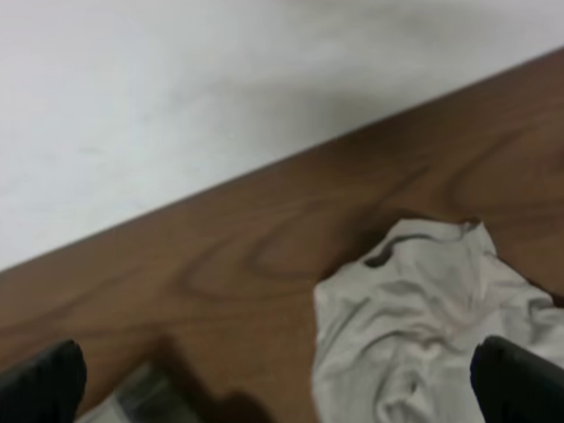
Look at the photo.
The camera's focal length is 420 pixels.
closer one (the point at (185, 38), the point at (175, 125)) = the point at (185, 38)
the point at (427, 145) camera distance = 0.404 metres
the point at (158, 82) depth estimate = 0.320 metres
